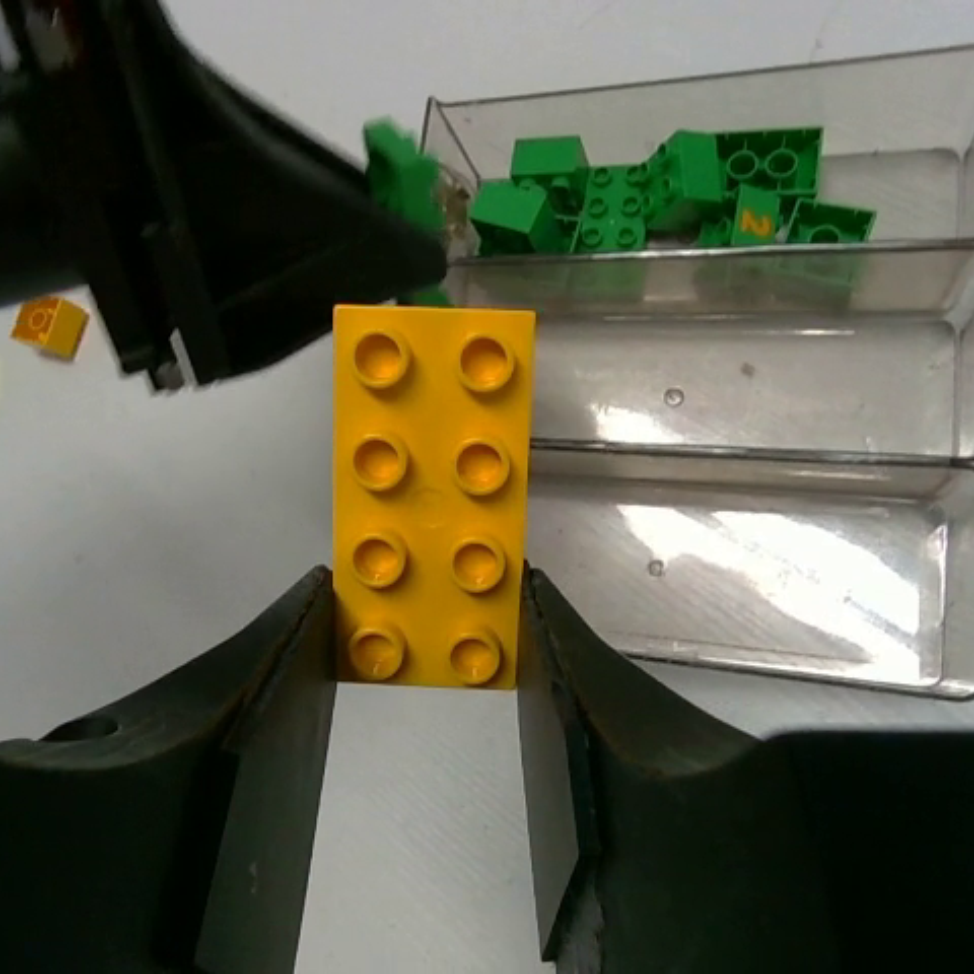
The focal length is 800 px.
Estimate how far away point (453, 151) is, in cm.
38.0
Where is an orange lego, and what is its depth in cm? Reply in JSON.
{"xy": [49, 323], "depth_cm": 48.0}
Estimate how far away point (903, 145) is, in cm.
34.3
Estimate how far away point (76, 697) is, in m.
0.440
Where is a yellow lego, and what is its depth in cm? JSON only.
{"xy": [433, 384], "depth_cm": 12.6}
